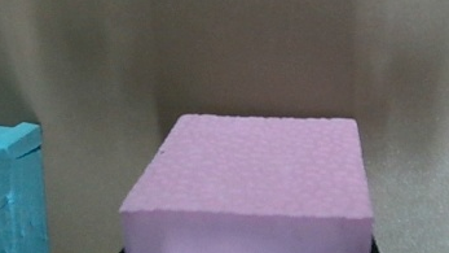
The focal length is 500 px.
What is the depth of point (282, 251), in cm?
11.9
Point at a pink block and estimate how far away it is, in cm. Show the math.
Pixel: (249, 218)
Edges: (126, 243), (369, 243)
Apparent size = 369 − 126 = 243 px
Real size ≈ 5.8 cm
Distance from the camera = focal length × real size ÷ apparent size = 500 × 5.8 ÷ 243 = 11.9 cm
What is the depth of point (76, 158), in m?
0.187
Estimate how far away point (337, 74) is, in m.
0.169
